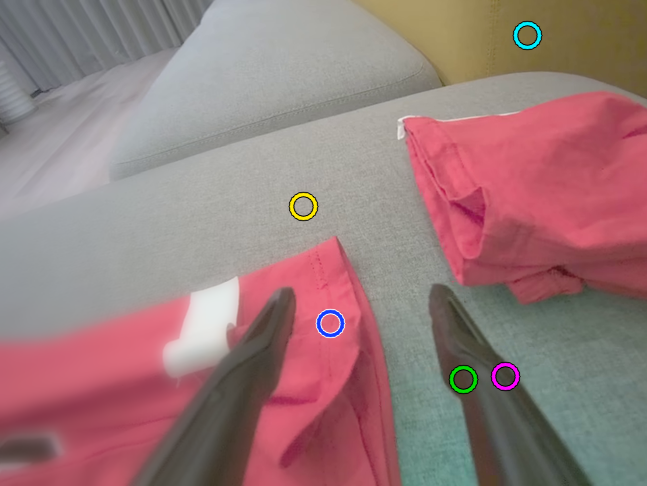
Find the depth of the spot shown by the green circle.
0.073 m
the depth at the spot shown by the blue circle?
0.147 m
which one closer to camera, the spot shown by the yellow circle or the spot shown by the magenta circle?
The spot shown by the magenta circle
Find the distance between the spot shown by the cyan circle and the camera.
0.404 m
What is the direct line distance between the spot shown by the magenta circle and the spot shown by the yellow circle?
0.181 m
